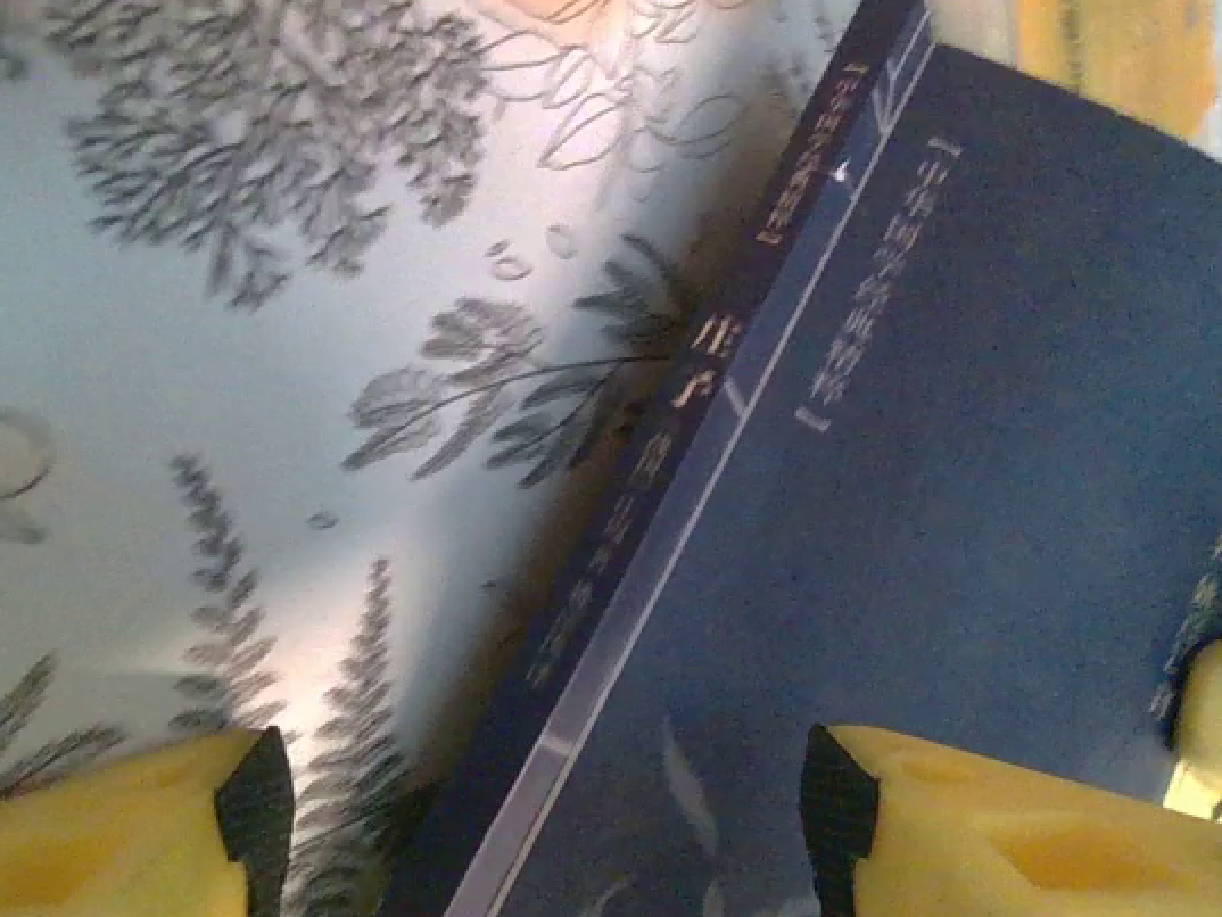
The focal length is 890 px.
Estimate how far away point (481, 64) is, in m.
0.104
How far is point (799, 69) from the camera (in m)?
0.155
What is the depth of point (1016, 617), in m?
0.117
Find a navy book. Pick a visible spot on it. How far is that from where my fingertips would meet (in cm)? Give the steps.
Where the fingertips would meet: pixel (548, 769), depth: about 9.4 cm
Navy book: pixel (929, 499), depth: about 11.8 cm
Ahead = object depth - fingertip depth = 11.8 - 9.4 = 2.4 cm
Right of the fingertips: about 5.1 cm
Down from the fingertips: about -2.7 cm
Straight-line distance = sqrt(ahead^2 + right^2 + down^2) = sqrt(2.4^2 + 5.1^2 + (-2.7)^2) = 6.2 cm
